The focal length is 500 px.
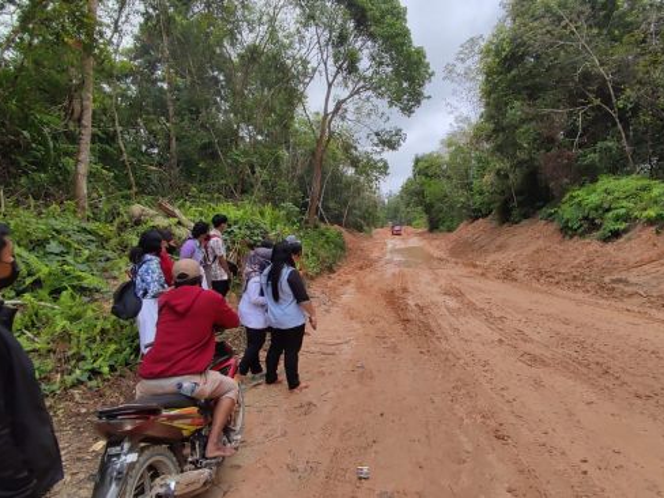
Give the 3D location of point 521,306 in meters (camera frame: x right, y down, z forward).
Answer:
(3.52, 1.07, 8.94)

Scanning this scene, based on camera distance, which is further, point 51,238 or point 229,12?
point 229,12

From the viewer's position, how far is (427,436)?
13.6ft

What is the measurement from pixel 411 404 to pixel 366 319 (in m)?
4.18

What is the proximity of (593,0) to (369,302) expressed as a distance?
48.7 feet

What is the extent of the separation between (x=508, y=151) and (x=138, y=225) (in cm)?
1589

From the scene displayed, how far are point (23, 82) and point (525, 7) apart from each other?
52.1 ft

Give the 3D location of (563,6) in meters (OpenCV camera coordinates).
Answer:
(7.95, -8.32, 16.39)

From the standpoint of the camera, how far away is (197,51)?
18365 mm

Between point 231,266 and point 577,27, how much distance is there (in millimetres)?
15708

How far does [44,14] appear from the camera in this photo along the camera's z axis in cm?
749

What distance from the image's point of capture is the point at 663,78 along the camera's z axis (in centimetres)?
1442

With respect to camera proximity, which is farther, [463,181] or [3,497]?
[463,181]

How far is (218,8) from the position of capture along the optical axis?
17120 millimetres

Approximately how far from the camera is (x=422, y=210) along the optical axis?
166 feet

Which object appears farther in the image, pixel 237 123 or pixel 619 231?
pixel 237 123

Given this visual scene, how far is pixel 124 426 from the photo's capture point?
282cm

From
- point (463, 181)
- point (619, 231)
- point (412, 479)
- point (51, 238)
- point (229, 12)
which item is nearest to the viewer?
point (412, 479)

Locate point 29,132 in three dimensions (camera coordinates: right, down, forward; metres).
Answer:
(-6.02, -2.33, 10.48)

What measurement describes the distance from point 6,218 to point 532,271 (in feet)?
40.7

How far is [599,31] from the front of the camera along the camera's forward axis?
17.1 meters

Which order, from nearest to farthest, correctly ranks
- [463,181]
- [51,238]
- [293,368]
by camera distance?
1. [293,368]
2. [51,238]
3. [463,181]

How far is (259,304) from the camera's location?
19.5 feet
